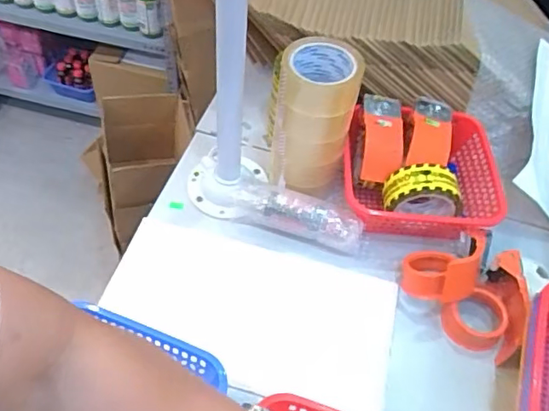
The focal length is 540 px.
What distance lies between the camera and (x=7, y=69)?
70.94 inches

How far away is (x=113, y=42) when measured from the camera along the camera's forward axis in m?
1.596

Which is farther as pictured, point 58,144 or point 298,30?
point 58,144

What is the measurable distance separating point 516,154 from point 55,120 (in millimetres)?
1533

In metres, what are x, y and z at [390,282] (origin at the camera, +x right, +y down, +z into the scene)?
(0.158, 0.105, 0.757)

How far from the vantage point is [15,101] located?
187.4 cm

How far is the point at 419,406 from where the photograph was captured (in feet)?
2.210

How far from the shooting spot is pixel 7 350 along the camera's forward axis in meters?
0.304

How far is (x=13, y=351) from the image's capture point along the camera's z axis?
0.308 meters

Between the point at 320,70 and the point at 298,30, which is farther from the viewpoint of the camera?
the point at 298,30

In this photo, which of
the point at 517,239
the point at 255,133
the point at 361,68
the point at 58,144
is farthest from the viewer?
the point at 58,144

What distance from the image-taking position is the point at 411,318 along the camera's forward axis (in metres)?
0.738

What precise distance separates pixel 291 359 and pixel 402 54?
1.609 ft

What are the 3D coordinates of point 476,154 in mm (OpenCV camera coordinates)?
(317, -80, 870)

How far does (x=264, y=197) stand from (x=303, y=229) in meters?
0.072

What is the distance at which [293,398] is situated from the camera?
0.577 metres

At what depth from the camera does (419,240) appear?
2.641 feet

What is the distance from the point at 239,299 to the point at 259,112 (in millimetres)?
336

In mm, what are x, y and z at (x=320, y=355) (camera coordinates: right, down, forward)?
(62, 204, 745)

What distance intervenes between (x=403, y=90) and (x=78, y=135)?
130.5 centimetres

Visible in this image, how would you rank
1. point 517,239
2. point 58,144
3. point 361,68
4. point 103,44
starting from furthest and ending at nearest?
point 58,144 > point 103,44 > point 517,239 > point 361,68

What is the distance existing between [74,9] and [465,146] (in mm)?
1201

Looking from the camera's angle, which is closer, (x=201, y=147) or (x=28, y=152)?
(x=201, y=147)
